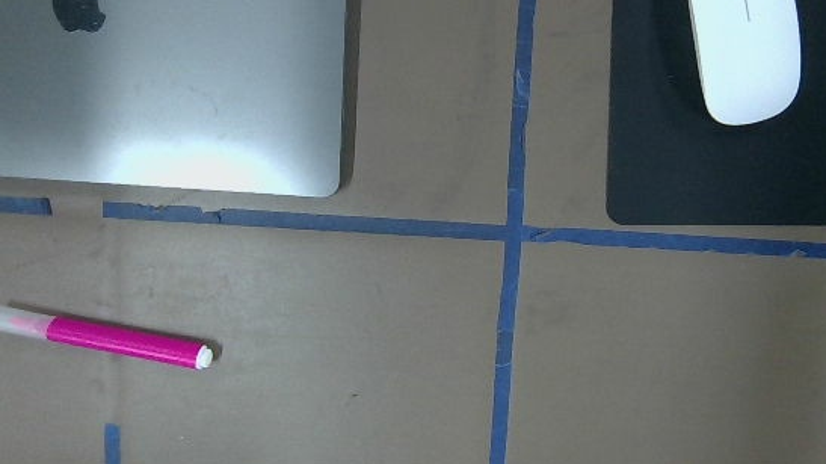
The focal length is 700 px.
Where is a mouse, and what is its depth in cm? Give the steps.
Position in the image: (742, 21)
Endpoints: (692, 31), (796, 15)
Span in the image = sqrt((796 - 692)^2 + (31 - 15)^2) = 105 px
Real span ≈ 5.9 cm
Distance from the camera = focal length * real span / span in the image = 700 * 5.9 / 105 = 39.3 cm
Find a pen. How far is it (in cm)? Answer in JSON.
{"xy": [112, 333], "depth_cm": 42.9}
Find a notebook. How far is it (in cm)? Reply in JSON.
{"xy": [181, 30], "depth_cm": 40.5}
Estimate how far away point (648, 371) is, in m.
0.447
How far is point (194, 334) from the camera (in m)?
0.439
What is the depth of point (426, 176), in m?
0.426
